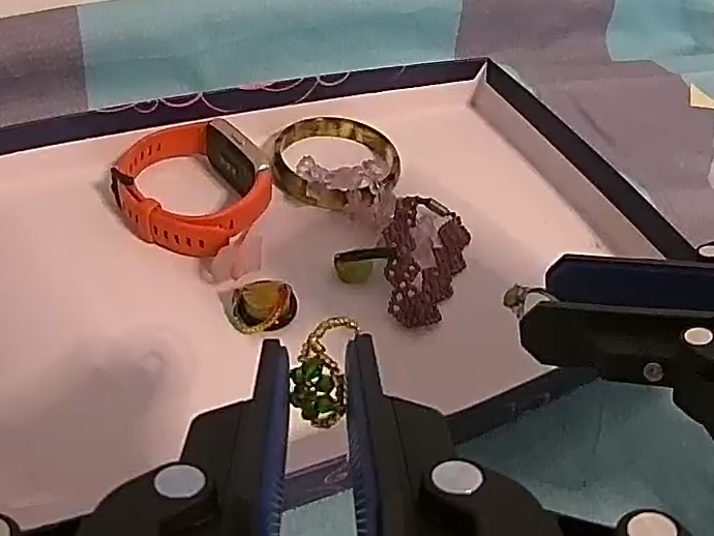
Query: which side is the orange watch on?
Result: Left.
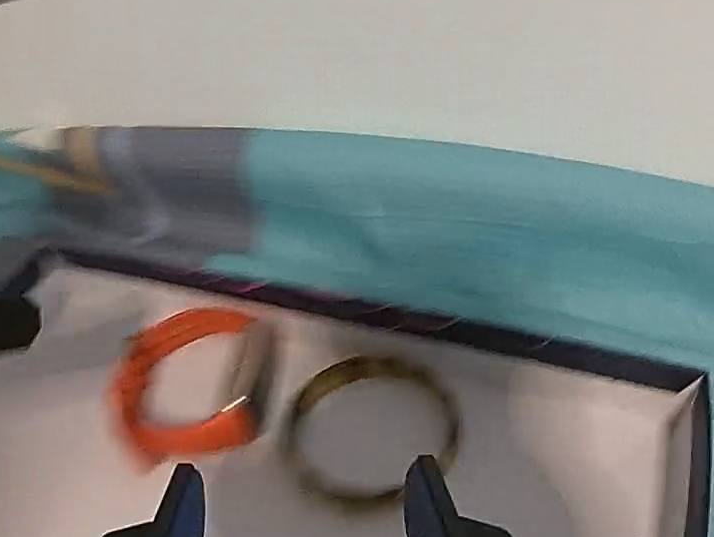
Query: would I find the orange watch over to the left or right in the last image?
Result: Left.
